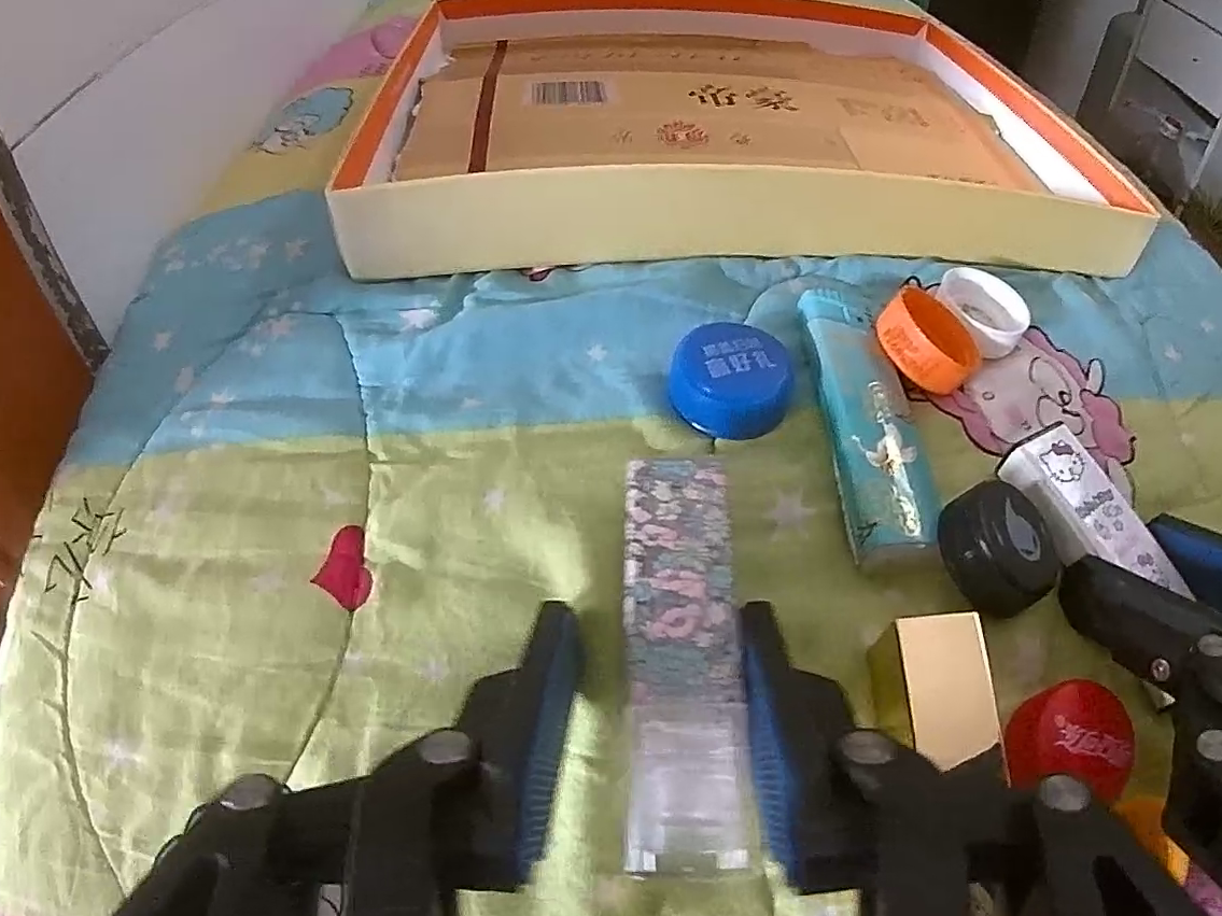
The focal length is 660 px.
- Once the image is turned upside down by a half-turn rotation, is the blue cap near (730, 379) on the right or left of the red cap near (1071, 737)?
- Right
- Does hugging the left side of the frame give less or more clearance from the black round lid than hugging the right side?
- More
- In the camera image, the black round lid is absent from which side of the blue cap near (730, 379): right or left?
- Left
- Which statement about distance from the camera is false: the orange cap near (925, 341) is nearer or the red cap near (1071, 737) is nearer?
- The orange cap is nearer
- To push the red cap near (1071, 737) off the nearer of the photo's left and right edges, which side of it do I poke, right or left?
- Left
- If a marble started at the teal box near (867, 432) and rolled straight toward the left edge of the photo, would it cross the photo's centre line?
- Yes
